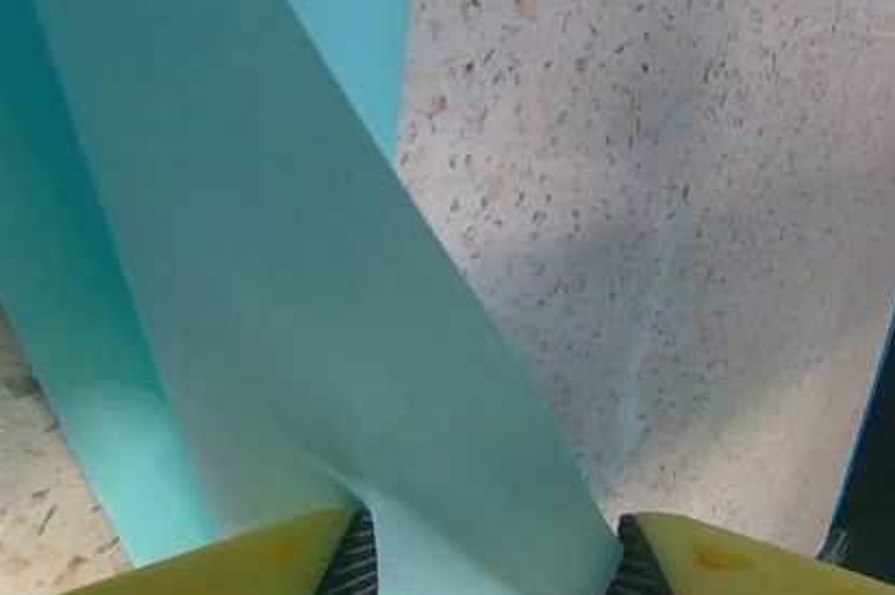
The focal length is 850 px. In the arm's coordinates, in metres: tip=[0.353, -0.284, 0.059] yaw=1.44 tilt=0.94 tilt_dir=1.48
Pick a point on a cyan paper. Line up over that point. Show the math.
Cyan paper: at (290, 352)
Spot straight below the gripper: (462, 531)
Gap right in the picture ≈ -0.008 m
Gap up in the picture ≈ 0.022 m
Picture right, in the arm's axes = (cos(yaw), sin(yaw)) = (cos(1.44), sin(1.44)) = (0.130, 0.991)
Picture up, in the arm's axes = (-sin(yaw), cos(yaw)) = (-0.991, 0.130)
Move = gap right × picture right + gap up × picture up = -0.008 × (0.130, 0.991) + 0.022 × (-0.991, 0.130) = (-0.023, -0.005) m
Target = tip + move = (0.353, -0.284) + (-0.023, -0.005) = (0.330, -0.289) m
Distance to move = √((-0.023)² + (-0.005)²) = 0.024 m
Already lined up (within 0.02 m)? 0.024 ≥ 0.02, so no
